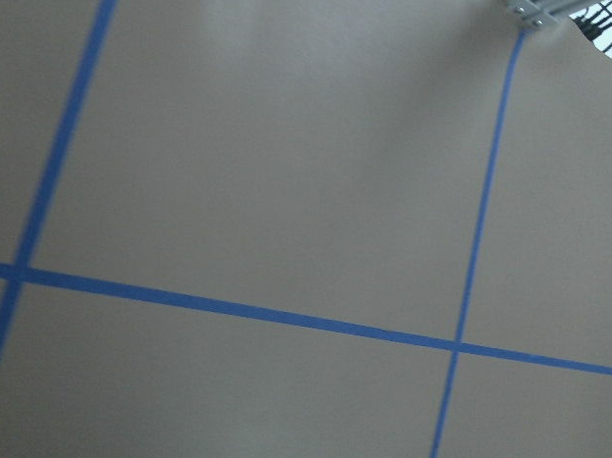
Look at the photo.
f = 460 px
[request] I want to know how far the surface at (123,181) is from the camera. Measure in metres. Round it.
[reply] 0.32 m.
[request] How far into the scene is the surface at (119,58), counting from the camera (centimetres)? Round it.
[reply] 32 cm.
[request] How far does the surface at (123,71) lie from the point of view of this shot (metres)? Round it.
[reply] 0.32 m.
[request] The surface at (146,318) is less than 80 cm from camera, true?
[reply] Yep.
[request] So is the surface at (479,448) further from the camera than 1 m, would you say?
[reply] Nope.
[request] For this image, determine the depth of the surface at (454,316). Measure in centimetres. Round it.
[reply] 47 cm.
